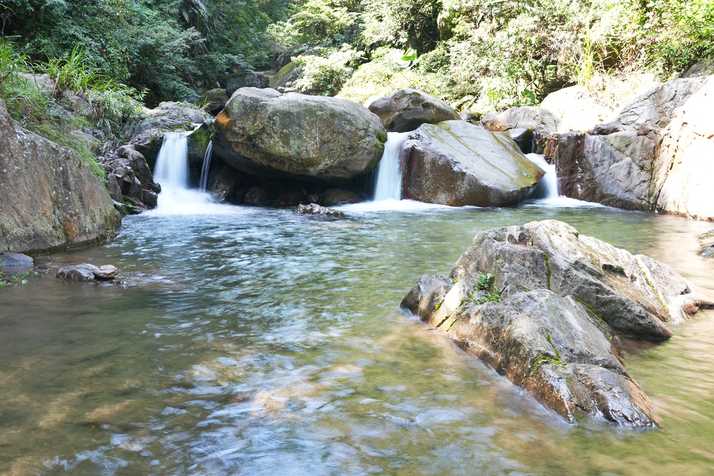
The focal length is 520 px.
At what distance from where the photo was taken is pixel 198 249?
725 cm

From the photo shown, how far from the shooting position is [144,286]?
5264mm

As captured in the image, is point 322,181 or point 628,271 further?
point 322,181

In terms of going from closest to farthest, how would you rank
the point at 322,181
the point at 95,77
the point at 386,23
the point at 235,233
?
the point at 235,233 < the point at 95,77 < the point at 322,181 < the point at 386,23

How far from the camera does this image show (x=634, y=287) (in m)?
4.63

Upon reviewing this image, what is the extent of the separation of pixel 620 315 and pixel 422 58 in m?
18.6

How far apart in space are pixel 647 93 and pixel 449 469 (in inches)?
494

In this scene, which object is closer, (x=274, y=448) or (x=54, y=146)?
(x=274, y=448)

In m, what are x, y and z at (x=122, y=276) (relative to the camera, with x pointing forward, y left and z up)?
(5.60, 2.57, -0.42)

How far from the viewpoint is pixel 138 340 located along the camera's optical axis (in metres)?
3.81

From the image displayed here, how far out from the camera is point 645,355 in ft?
12.4

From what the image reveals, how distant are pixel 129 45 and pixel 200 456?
17579 millimetres

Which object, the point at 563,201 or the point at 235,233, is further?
the point at 563,201

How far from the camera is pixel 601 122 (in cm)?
1321

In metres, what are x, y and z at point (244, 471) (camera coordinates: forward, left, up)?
(2.39, 0.52, -1.08)

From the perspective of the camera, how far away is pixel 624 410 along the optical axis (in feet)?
9.24

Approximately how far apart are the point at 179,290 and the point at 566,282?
11.9 ft

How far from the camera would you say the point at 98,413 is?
9.11ft

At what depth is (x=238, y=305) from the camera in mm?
4778

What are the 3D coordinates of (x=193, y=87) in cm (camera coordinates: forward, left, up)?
(2389, 765, 704)

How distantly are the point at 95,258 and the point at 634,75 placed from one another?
14.5 metres

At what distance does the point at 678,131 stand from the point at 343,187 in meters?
7.40

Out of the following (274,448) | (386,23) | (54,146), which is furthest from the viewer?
(386,23)
